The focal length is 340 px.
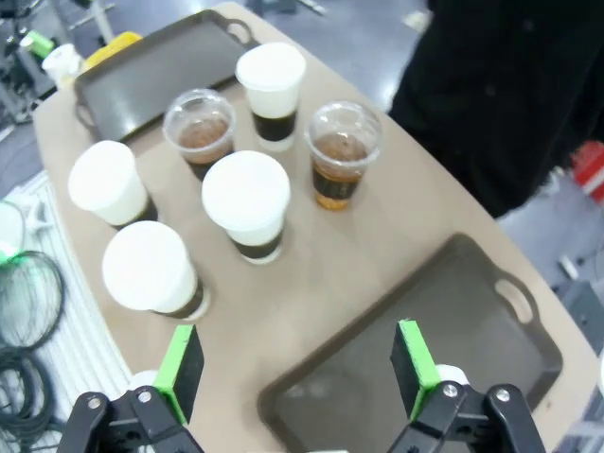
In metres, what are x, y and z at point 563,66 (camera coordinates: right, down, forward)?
(0.334, -0.208, 0.311)

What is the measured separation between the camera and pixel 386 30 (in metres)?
2.103

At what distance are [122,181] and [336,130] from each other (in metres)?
0.246

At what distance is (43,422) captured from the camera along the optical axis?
1.481 feet

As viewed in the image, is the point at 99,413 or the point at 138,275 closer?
the point at 99,413

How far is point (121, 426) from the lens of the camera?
7.9 cm

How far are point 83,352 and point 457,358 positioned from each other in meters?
0.660

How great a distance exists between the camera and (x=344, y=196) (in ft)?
1.533

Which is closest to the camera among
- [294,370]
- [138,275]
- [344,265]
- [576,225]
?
[138,275]

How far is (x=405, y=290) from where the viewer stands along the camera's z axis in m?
0.462

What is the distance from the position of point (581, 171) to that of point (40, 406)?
2.664m

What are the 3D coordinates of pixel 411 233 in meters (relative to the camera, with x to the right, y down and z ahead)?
(0.167, 0.010, 0.508)

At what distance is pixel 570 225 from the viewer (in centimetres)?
160.7

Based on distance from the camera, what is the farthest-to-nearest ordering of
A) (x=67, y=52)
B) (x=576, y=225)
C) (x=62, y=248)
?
(x=576, y=225)
(x=67, y=52)
(x=62, y=248)

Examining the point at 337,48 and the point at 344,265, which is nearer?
the point at 344,265

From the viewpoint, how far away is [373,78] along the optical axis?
185.8cm

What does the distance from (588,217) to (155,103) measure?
233.5cm

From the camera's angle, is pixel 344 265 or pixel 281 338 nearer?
pixel 281 338

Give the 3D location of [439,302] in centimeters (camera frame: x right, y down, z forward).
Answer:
(19.8, 10.8, 45.9)

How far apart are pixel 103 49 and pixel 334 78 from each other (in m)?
1.752

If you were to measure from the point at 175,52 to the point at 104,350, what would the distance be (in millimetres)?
649

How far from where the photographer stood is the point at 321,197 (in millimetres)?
491

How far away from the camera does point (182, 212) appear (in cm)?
51.2
